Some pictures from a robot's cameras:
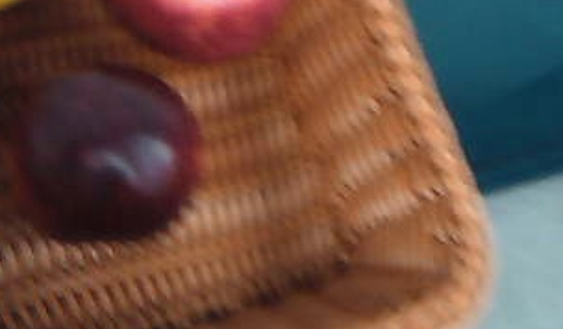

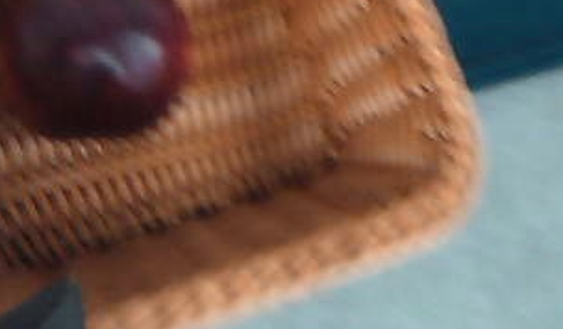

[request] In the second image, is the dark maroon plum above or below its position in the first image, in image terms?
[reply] above
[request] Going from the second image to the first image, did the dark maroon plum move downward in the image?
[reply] yes
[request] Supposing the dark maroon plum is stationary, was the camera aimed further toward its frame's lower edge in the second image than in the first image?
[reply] yes
